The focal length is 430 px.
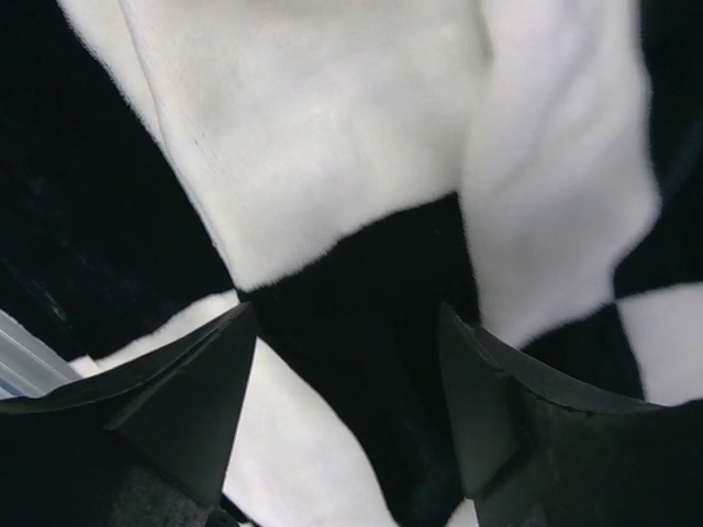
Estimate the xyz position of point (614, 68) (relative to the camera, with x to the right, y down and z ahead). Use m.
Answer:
(0.064, -0.049, 0.108)

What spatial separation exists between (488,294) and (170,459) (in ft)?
0.330

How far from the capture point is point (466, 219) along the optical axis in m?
0.134

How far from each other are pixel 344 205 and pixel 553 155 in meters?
0.064

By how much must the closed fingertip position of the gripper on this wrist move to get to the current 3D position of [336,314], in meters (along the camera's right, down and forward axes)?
(-0.004, 0.001, 0.012)

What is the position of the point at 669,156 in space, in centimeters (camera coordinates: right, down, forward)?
(8.2, -2.8, 11.3)

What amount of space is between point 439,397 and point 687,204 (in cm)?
11.0

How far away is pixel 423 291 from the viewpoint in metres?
0.153

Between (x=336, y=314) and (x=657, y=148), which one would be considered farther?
(x=336, y=314)

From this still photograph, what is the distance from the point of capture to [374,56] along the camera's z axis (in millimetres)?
114

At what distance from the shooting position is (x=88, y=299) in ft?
0.606

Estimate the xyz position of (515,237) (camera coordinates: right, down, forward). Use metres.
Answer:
(0.047, -0.007, 0.130)

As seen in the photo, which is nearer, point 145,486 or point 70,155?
point 145,486

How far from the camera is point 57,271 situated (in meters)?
0.176

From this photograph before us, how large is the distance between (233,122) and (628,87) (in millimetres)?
108

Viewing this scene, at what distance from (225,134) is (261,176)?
0.054ft

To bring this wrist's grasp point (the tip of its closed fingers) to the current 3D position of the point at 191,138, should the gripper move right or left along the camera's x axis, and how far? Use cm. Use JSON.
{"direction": "left", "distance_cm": 4.7}

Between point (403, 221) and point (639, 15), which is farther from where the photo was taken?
point (403, 221)

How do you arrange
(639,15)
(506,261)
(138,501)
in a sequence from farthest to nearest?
(506,261) → (639,15) → (138,501)

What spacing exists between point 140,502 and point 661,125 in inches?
5.67

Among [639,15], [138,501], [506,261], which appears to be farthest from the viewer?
[506,261]

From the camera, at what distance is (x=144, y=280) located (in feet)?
0.592

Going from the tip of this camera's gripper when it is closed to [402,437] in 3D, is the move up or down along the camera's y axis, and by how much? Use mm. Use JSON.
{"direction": "down", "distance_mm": 59}

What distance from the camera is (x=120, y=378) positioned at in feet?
0.271

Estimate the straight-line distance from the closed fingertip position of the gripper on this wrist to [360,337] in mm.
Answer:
20

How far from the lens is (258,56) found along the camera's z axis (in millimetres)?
117

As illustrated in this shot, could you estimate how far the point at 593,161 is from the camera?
0.116 m
